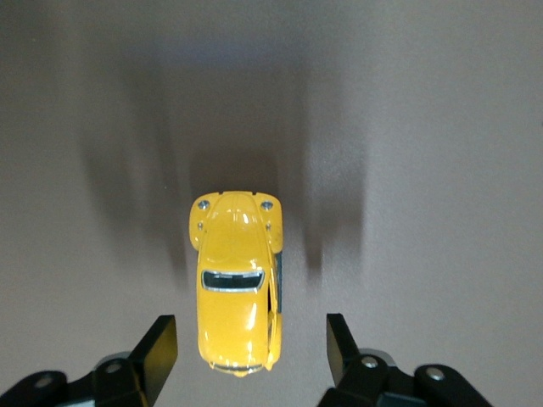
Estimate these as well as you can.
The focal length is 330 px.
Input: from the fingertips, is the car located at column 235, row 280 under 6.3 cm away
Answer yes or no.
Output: yes
